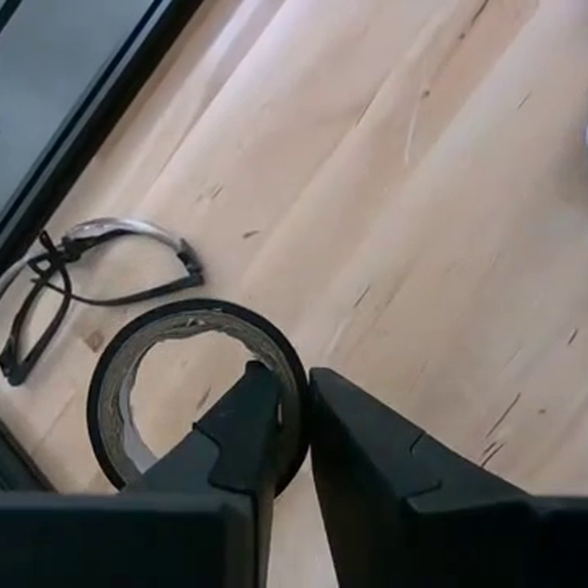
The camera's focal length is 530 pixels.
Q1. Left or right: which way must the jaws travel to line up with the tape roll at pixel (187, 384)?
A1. left

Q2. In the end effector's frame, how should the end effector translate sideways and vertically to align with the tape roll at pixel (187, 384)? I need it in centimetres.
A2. left by 4.0 centimeters, then down by 8.9 centimeters

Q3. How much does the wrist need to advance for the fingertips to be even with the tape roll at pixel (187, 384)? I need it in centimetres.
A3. 16.1 centimeters

